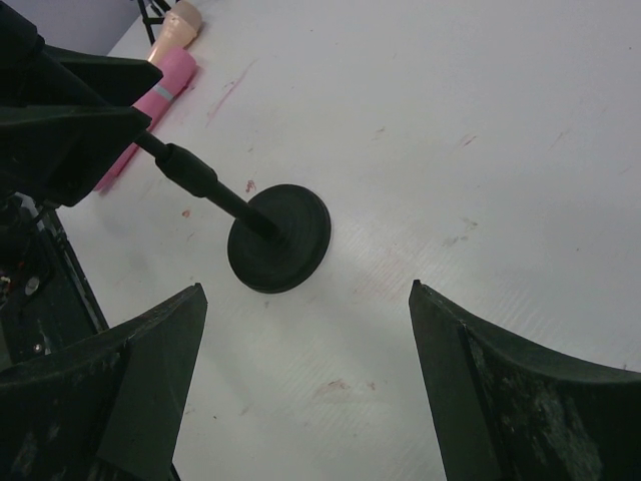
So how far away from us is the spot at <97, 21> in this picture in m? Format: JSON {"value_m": 0.736}
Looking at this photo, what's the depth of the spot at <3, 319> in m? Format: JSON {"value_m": 0.561}
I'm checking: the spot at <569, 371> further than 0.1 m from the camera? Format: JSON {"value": false}
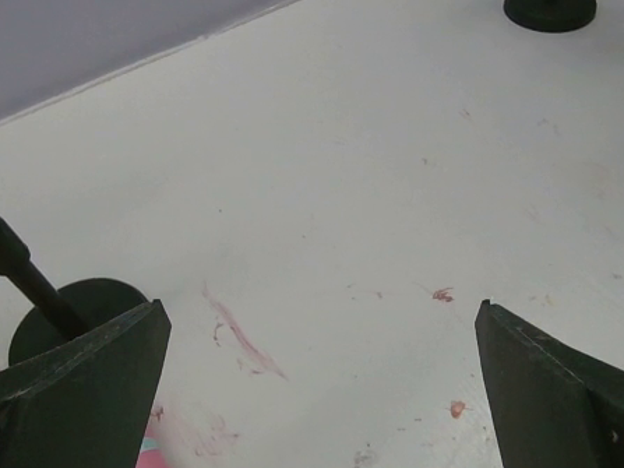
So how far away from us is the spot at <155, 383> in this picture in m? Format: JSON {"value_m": 0.145}
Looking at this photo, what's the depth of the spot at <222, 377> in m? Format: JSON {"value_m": 0.402}
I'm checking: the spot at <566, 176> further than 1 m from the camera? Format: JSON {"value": false}
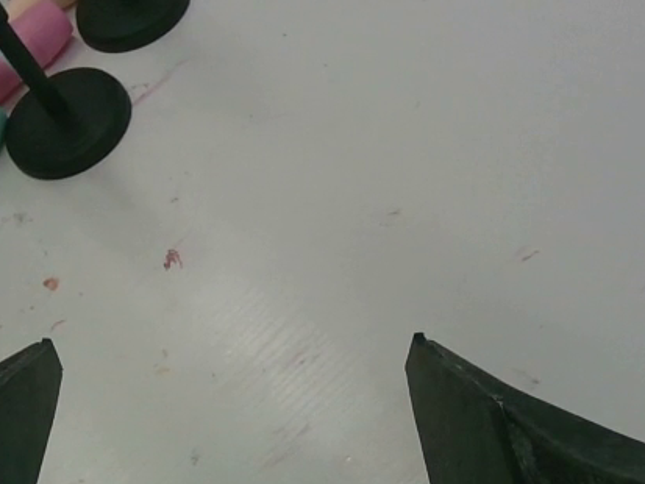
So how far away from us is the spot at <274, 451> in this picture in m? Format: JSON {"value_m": 0.338}
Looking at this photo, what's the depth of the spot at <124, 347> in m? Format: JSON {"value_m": 0.387}
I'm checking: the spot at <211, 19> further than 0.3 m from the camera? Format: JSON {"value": true}
